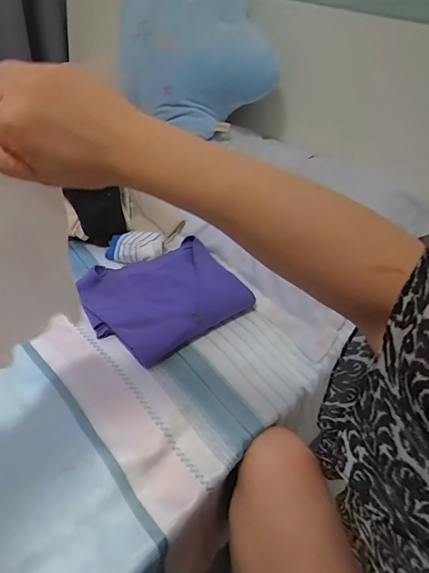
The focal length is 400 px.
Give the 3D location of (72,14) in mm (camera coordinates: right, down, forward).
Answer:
(-521, -993, 1463)

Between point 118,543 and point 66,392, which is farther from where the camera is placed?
point 66,392

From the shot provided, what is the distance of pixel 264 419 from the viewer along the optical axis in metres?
0.55

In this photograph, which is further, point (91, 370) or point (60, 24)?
point (60, 24)

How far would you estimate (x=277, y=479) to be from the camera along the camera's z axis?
479 mm

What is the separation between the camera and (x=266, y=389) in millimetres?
569

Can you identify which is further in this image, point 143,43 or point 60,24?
point 60,24

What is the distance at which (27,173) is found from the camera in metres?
0.26

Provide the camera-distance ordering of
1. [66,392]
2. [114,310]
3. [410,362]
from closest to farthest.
[410,362]
[66,392]
[114,310]

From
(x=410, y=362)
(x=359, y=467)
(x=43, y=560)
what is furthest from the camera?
(x=43, y=560)

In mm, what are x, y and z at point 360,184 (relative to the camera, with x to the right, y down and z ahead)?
(322, -225, 878)

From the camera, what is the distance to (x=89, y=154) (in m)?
0.26

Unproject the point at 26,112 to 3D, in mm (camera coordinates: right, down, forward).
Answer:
(-113, -104, 239)

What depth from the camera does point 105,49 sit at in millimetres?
1477

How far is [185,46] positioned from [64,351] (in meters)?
0.70

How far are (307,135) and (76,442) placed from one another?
835 mm

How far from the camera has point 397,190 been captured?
781mm

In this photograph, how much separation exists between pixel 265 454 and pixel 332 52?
2.457 ft

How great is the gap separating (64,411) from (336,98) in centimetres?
75.2

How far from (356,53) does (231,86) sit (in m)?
0.29

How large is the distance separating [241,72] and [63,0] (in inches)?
39.47

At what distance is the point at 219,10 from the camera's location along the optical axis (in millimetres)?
886

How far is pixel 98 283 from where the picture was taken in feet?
2.11
